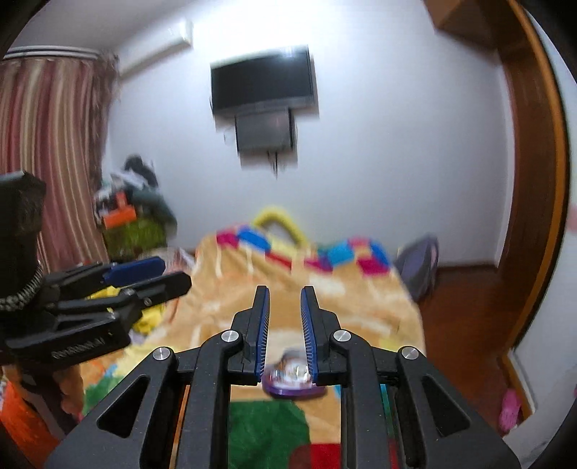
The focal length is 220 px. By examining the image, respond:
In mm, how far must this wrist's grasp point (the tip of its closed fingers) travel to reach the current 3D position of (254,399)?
273

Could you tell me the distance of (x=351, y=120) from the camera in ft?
4.24

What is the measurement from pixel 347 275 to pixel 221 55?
1.77m

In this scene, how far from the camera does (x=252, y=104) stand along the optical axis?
131.4 cm

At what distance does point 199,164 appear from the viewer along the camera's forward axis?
1617 mm

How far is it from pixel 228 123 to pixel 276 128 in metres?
0.40

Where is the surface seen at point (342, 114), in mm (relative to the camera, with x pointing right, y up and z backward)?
(419, 830, -1292)

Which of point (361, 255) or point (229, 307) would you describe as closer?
point (229, 307)

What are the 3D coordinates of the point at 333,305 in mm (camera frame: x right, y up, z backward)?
(129, -162, -518)

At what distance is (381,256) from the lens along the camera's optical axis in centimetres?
80.0

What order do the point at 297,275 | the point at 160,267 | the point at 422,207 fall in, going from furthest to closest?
the point at 422,207 > the point at 297,275 > the point at 160,267

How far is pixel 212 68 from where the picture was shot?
124.1cm

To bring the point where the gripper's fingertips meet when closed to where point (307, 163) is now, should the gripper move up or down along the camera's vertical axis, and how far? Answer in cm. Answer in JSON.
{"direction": "up", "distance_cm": 55.0}

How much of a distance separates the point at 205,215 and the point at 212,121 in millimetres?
759

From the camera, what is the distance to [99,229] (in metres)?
1.44

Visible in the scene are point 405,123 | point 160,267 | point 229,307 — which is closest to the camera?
point 160,267

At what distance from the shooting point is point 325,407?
0.846 ft

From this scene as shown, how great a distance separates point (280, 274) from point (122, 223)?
1.41 meters

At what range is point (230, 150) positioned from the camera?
1533 millimetres

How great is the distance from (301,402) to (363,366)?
29.5 centimetres

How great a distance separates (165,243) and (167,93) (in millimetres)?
1363

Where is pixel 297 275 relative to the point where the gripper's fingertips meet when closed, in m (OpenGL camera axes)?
(0.057, -0.092, -0.631)

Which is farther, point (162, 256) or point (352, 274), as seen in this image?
point (162, 256)

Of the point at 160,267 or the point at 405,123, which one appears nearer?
the point at 160,267

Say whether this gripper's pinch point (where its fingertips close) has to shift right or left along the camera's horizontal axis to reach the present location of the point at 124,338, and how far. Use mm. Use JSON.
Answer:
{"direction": "left", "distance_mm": 84}

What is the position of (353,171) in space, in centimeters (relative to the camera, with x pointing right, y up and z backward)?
(50.3, 45.8, -142.1)

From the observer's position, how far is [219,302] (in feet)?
2.04
